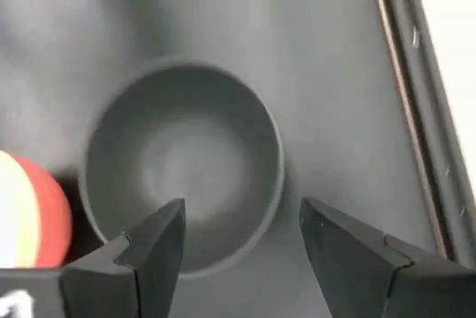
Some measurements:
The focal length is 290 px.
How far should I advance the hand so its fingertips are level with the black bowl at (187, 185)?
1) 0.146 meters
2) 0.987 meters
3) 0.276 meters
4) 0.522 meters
1) 0.146 meters
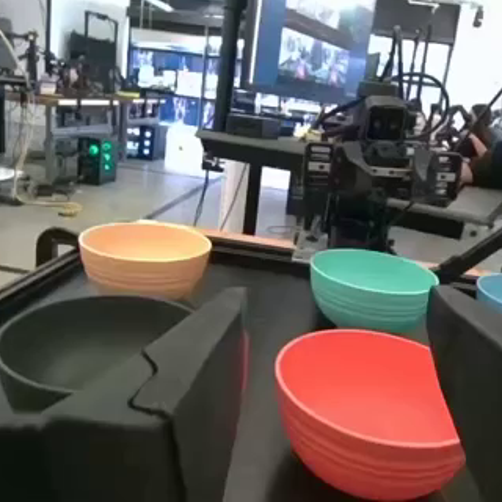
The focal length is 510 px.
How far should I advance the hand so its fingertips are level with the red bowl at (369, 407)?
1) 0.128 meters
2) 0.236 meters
2) 0.236 meters
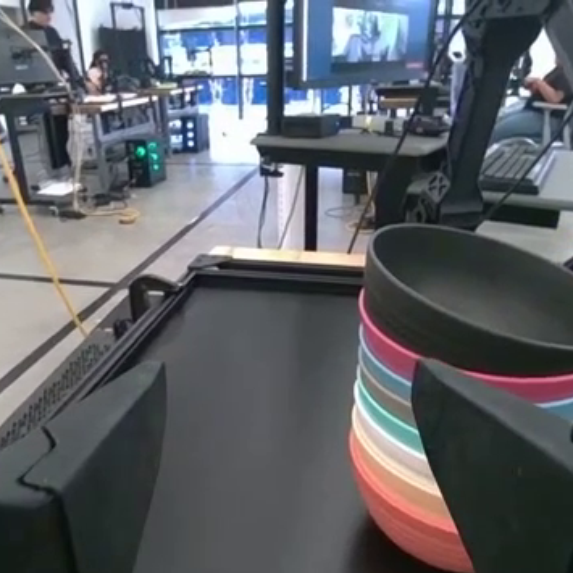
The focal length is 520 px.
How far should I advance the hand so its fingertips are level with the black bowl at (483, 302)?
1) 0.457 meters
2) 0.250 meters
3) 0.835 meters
2) 0.250 meters
